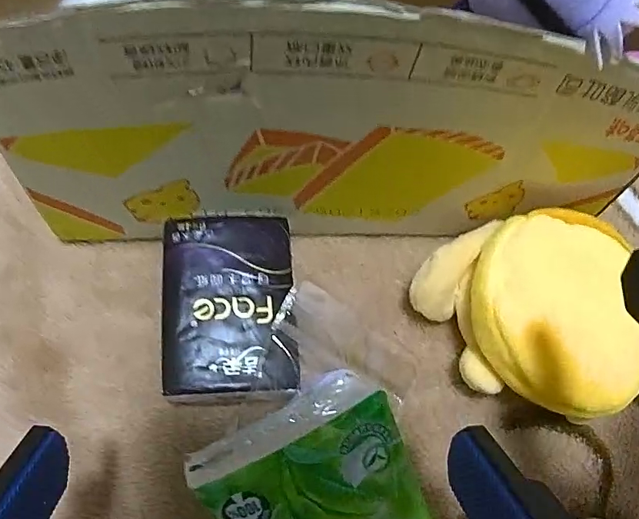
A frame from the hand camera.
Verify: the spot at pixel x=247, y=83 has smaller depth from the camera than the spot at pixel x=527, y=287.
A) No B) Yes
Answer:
B)
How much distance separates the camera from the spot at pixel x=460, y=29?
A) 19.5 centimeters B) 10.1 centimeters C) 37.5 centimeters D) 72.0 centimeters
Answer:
B)
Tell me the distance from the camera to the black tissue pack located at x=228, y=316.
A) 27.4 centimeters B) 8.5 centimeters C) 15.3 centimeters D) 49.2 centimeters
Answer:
C)
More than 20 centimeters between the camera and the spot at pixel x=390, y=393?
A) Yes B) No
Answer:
B)
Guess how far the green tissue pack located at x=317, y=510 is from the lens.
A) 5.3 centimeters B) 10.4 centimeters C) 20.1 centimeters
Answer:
B)
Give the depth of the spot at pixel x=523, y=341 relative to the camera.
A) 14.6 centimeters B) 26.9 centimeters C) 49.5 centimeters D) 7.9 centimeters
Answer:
A)
